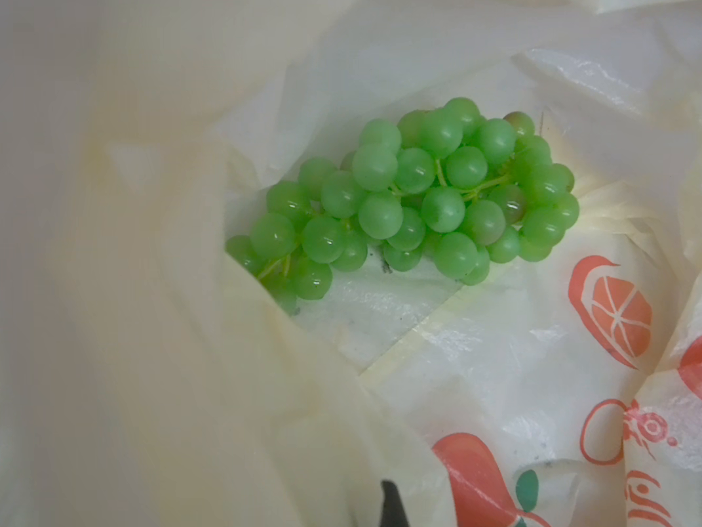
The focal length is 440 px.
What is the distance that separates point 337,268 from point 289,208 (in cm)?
3.0

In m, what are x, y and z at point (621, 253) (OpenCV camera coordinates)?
(0.161, -0.006, 0.252)

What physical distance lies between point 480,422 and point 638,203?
150mm

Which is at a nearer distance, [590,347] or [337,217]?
[337,217]

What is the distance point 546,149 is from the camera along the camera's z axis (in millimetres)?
193

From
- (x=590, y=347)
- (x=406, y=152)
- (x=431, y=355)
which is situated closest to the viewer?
(x=406, y=152)

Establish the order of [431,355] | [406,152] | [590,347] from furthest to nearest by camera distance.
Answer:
[590,347], [431,355], [406,152]

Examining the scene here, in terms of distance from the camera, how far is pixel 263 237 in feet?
0.581

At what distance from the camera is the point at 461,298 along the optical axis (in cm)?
22.0

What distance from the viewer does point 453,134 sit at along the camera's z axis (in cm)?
17.6

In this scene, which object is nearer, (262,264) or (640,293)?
(262,264)

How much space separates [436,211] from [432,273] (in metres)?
0.049

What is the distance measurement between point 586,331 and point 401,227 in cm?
12.8

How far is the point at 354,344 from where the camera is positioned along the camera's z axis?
0.645ft

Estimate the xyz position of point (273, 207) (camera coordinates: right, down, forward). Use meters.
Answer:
(-0.031, -0.021, 0.182)

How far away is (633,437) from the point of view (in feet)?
0.652

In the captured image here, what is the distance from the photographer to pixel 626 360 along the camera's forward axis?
0.760 ft

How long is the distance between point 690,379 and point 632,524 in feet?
0.235

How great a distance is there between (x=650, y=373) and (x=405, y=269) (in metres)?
0.151

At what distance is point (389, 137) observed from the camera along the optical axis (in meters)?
0.175

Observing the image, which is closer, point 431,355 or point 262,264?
point 262,264

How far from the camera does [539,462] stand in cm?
20.0

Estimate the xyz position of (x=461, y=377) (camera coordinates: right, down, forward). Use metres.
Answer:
(0.052, 0.050, 0.205)
